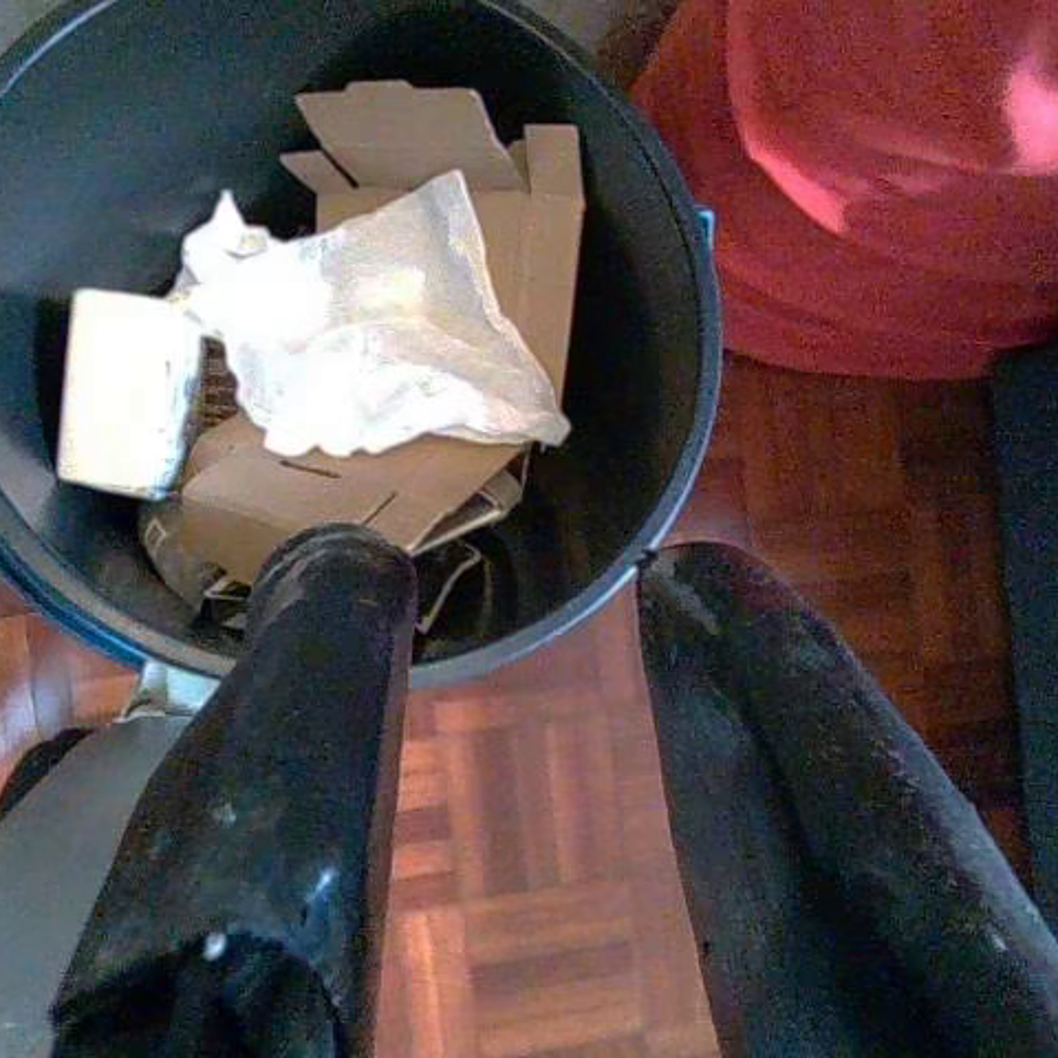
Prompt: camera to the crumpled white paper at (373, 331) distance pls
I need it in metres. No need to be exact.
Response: 0.47 metres

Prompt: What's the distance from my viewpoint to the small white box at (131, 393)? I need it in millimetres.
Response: 404 millimetres

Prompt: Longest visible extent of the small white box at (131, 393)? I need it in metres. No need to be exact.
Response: 0.09 metres

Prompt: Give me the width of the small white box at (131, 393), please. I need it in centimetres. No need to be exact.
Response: 6 centimetres

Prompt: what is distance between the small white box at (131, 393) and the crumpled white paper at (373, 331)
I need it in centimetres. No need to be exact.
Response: 13 centimetres

